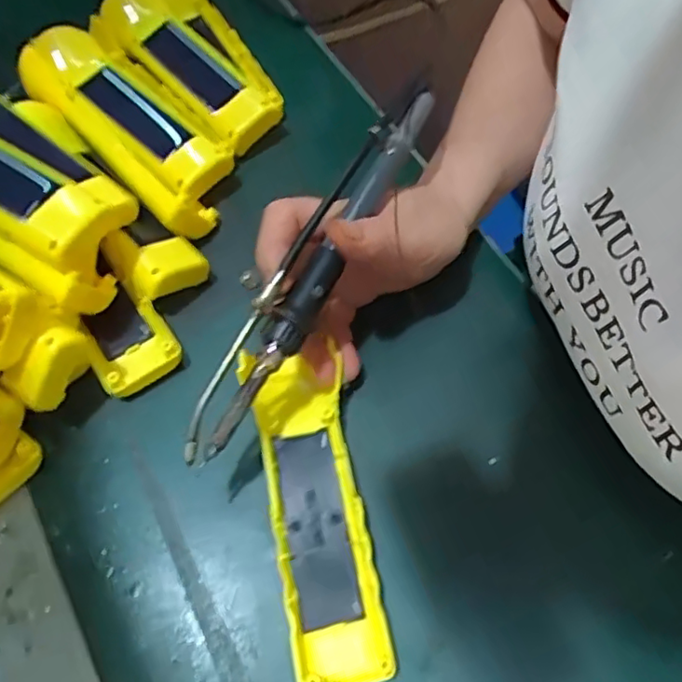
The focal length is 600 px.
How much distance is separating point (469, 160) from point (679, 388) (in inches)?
7.19

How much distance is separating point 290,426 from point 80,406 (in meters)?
0.115

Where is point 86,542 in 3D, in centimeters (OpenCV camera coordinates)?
(-12.8, 10.1, 30.2)

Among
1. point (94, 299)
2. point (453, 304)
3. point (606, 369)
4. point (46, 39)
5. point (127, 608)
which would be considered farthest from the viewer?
point (46, 39)

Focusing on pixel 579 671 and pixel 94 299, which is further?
pixel 94 299

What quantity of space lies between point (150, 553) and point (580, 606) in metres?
0.212

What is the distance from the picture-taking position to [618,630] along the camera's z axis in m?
0.285

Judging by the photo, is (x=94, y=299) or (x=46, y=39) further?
(x=46, y=39)

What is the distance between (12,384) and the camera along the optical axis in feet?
0.948

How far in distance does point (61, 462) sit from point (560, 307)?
0.875 feet

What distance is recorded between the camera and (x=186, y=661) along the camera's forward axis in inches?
11.00

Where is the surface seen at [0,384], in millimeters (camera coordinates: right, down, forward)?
(-162, 21, 285)

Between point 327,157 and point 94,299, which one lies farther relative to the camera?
point 327,157

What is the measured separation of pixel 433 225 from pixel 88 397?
20.7 cm

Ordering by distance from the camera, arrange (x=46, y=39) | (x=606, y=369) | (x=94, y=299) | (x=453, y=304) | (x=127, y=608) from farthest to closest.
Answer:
(x=46, y=39) > (x=453, y=304) > (x=94, y=299) > (x=127, y=608) > (x=606, y=369)

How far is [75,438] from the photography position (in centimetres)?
32.3

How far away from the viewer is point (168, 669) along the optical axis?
0.914 ft

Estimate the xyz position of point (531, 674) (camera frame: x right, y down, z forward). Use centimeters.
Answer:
(8.9, 15.6, 28.1)

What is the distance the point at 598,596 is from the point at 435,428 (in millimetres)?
112

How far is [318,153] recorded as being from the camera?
1.509 ft

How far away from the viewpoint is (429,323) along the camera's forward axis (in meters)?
0.356

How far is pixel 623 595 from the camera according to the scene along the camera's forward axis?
29.0 cm

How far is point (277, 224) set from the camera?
279mm
